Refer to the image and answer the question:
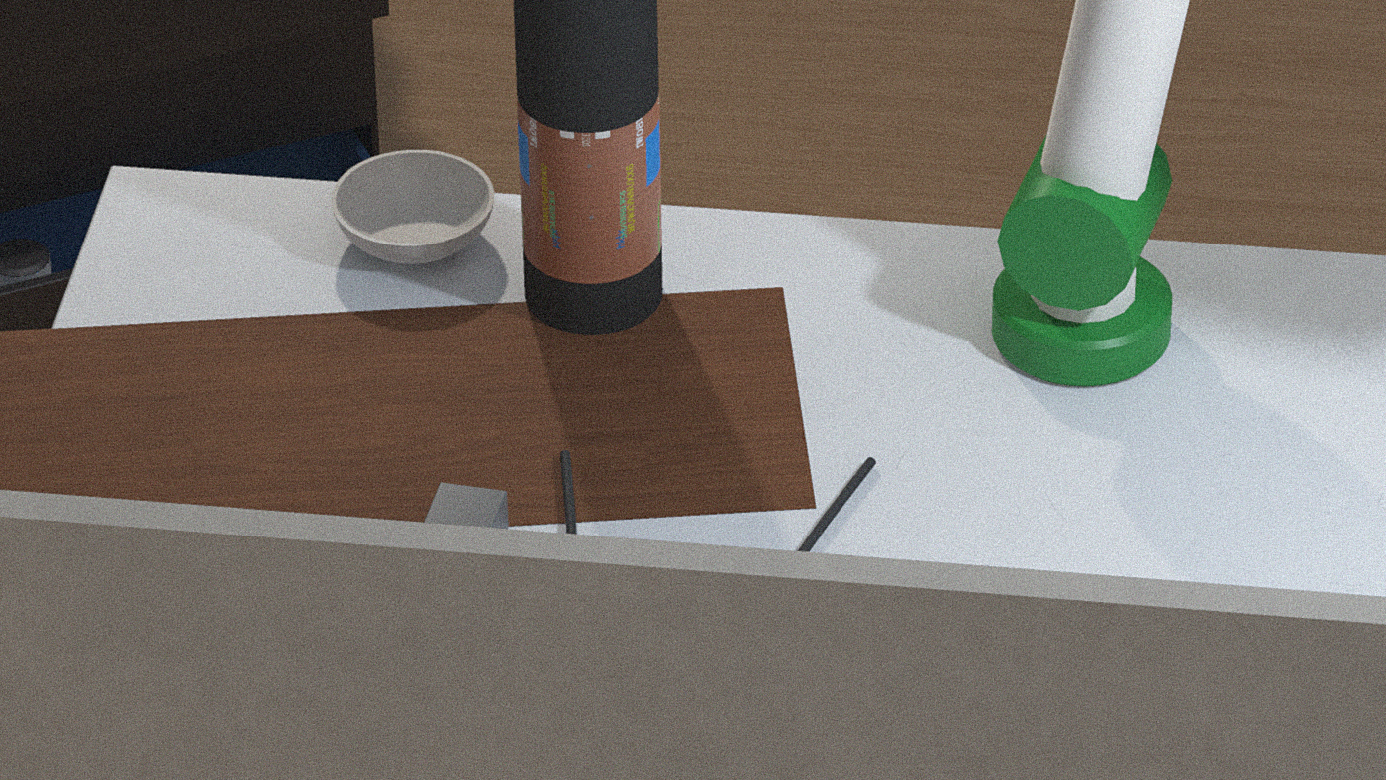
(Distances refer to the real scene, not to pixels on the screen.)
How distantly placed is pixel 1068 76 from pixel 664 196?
5.823 feet

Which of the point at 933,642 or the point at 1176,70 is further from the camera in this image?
the point at 1176,70

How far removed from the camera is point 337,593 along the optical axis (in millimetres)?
2828

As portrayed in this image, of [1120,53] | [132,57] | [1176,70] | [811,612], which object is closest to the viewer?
[811,612]

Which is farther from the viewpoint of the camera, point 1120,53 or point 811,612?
point 1120,53

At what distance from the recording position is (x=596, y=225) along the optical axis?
366.2 centimetres

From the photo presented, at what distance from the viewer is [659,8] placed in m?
5.562

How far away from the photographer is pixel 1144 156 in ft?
11.789

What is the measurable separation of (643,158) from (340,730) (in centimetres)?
84.0

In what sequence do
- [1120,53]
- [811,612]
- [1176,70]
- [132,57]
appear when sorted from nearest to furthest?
[811,612]
[1120,53]
[132,57]
[1176,70]

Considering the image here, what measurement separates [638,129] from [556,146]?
0.167ft

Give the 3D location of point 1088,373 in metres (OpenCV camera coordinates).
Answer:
(0.244, -0.010, 3.655)

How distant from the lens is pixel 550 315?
12.189ft

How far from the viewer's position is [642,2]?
11.763 feet

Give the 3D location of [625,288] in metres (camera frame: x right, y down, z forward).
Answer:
(-0.042, -0.063, 3.698)

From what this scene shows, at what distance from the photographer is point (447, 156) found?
381.2cm

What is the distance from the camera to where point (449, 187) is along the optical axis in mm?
3816

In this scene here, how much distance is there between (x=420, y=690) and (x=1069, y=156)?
0.864 m

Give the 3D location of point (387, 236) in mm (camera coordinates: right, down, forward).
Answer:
(-196, -99, 3793)

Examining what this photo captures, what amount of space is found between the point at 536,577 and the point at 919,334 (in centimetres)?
94.0

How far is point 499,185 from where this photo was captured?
533.9cm

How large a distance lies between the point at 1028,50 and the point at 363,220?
5.866 feet
